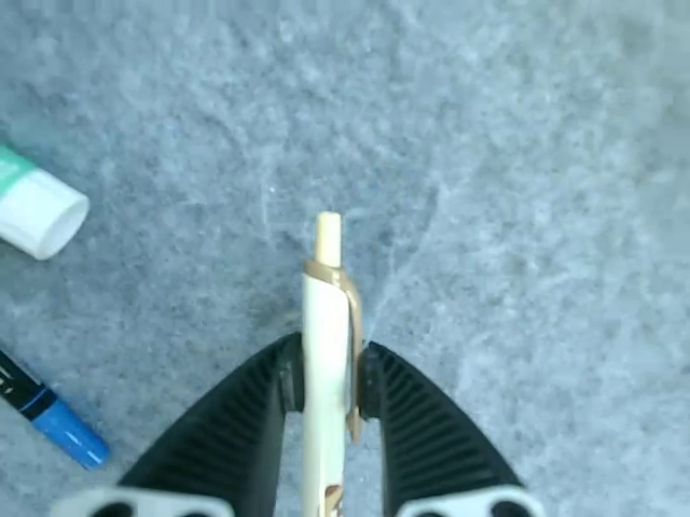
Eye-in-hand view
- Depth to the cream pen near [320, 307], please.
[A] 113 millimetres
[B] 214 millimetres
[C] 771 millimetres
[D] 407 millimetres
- [A] 113 millimetres
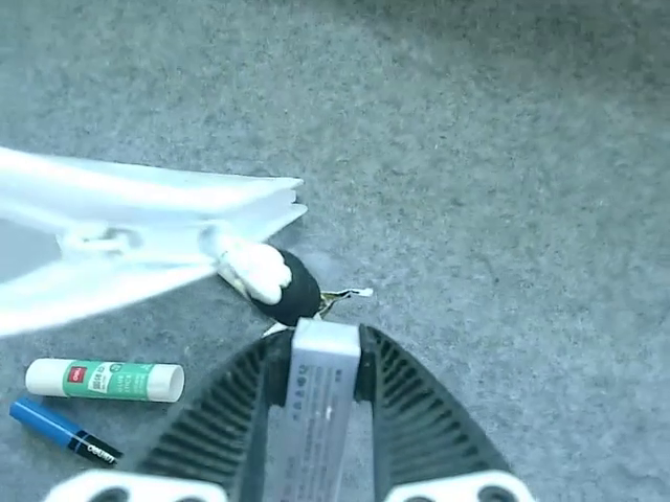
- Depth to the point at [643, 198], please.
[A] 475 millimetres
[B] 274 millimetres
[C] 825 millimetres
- [B] 274 millimetres
